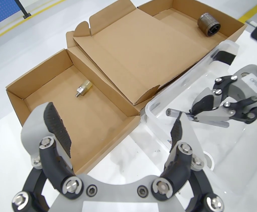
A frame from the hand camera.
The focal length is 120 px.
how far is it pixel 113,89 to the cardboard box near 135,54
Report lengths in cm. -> 14.3 cm
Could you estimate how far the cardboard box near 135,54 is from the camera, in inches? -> Depth: 14.0 in.
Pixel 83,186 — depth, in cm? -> Its depth is about 5.9 cm.
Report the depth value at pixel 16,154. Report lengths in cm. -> About 28.4 cm from the camera.
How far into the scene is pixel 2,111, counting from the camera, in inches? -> Maybe 43.2 in.
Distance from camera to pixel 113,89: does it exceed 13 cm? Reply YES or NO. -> YES.
